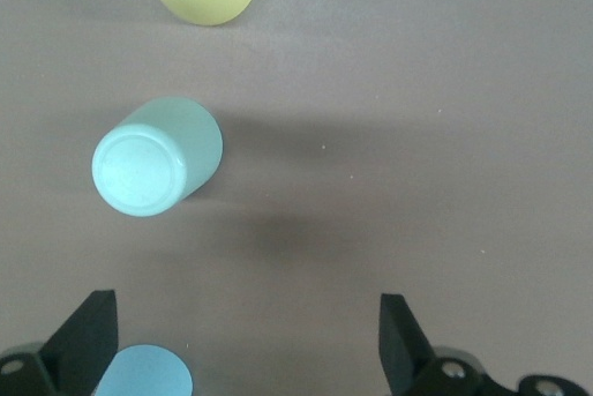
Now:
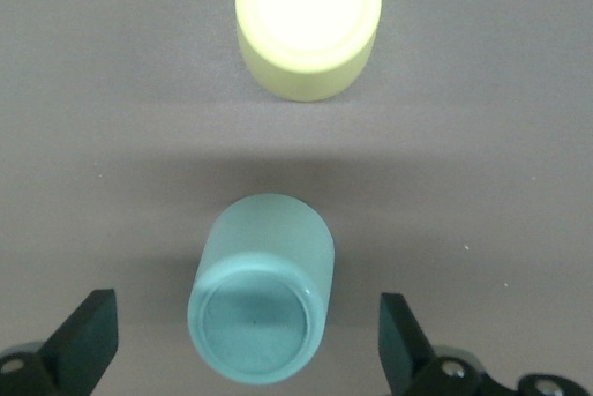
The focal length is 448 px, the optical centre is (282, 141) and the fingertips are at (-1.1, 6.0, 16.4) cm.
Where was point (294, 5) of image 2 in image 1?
out of view
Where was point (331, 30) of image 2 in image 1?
out of view
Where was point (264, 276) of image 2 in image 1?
[147, 141]
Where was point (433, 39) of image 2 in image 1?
out of view
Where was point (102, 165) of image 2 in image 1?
[43, 66]
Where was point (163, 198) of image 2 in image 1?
[92, 95]
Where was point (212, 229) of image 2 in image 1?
[127, 117]
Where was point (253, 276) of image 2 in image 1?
[139, 139]
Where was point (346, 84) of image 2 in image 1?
[234, 13]
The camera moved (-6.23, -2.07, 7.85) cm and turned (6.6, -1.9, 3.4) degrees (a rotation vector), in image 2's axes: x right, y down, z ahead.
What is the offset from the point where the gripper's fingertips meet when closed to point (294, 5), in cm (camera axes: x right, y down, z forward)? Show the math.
Same point in image 1: out of view, so can't triangulate
Estimated depth ≈ 17.0 cm
Right of the camera = (x − centre x) × depth / focal length = (294 − 282) × 17.0 / 448 = 0.5 cm
Down from the camera = (y − centre y) × depth / focal length = (5 − 141) × 17.0 / 448 = -5.2 cm
Offset = (right, down, depth) − fingertips = (0.5, -5.2, 17.0) − (-1.1, 6.0, 16.4) = (1.6, -11.2, 0.6) cm
If I closed now, would that point be between the fingertips? no
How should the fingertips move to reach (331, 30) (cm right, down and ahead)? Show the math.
Same point in image 1: out of view, so can't triangulate
Estimated depth ≈ 17.1 cm
Right of the camera = (x − centre x) × depth / focal length = (331 − 282) × 17.1 / 448 = 1.9 cm
Down from the camera = (y − centre y) × depth / focal length = (30 − 141) × 17.1 / 448 = -4.2 cm
Offset = (right, down, depth) − fingertips = (1.9, -4.2, 17.1) − (-1.1, 6.0, 16.4) = (3.0, -10.2, 0.7) cm
If I closed now, would that point be between the fingertips? no
